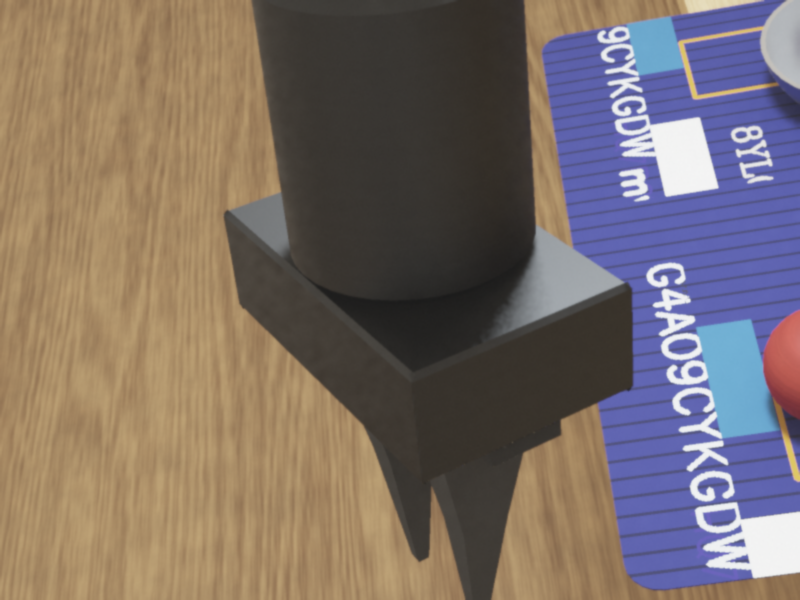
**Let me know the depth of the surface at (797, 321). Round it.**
76 cm

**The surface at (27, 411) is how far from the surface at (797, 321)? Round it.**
138 cm

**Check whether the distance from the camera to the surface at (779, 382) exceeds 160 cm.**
No

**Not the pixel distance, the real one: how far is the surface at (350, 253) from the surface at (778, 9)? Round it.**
69 cm

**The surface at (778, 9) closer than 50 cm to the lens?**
No

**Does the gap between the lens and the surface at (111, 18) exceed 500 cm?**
No

